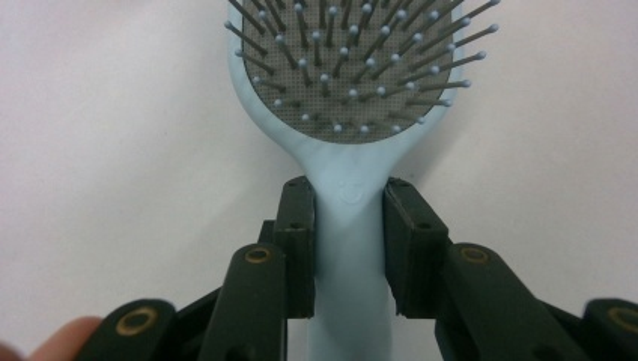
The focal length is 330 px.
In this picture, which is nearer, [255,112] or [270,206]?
[255,112]

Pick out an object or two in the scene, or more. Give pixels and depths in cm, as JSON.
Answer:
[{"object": "brush", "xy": [346, 106], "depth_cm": 8.9}]

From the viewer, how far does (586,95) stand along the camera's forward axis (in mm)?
137

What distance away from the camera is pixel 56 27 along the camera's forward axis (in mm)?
157

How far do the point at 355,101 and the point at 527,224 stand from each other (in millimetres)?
90

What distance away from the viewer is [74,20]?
157 mm

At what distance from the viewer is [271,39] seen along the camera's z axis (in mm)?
86

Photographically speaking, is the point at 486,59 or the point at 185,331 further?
the point at 486,59

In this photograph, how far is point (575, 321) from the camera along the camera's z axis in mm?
61

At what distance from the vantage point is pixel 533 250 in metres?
0.125

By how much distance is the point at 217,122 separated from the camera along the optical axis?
0.466 feet

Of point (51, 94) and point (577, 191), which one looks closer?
point (577, 191)

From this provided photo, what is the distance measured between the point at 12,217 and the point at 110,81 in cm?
7.0

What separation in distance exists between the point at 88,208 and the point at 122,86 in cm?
5.7

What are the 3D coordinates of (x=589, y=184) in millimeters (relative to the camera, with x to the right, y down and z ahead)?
(108, 1, 129)

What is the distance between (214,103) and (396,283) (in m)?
0.109

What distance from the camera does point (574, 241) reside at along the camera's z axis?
12.5cm

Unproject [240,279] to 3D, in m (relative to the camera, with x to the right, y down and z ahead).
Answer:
(-0.015, 0.019, 0.063)
